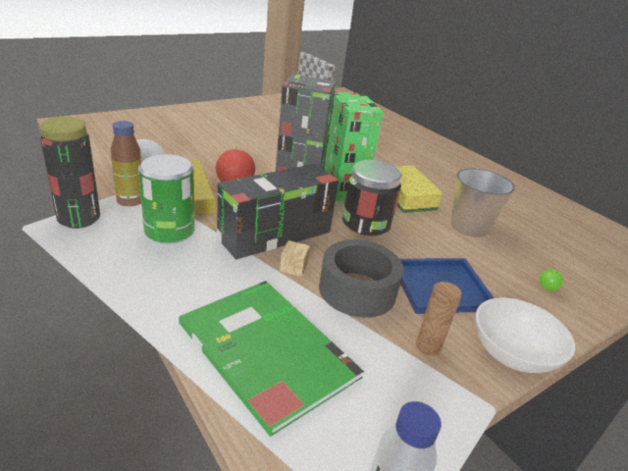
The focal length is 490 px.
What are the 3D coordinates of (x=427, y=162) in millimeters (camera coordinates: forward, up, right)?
(1055, 156, 242)

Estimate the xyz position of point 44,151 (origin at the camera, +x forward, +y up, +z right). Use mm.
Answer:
(638, 111, -357)

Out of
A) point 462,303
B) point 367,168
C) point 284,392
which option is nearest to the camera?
point 284,392

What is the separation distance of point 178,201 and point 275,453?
0.360 m

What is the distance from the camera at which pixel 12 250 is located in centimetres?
171.5

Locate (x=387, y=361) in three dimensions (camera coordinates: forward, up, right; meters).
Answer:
(0.562, -0.144, 0.083)

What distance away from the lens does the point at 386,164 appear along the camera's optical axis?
77.8cm

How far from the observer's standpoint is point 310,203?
0.715 metres

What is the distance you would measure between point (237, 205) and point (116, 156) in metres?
0.229

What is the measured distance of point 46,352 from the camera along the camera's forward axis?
1.360m

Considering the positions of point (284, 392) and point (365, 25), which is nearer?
point (284, 392)

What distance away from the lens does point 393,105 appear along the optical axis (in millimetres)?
1306

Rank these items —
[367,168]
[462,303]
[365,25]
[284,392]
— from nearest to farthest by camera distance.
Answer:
[284,392] → [462,303] → [367,168] → [365,25]

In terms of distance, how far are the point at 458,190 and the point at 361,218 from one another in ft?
0.551

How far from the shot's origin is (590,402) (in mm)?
1049

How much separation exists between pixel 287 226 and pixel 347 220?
11.7cm

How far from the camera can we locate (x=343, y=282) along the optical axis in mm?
597

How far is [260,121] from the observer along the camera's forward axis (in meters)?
1.148

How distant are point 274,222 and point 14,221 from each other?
1.613 metres

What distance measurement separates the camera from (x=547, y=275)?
0.702 meters

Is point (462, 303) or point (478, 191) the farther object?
point (478, 191)

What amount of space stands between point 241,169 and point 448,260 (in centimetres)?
36.7

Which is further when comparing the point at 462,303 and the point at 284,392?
the point at 462,303
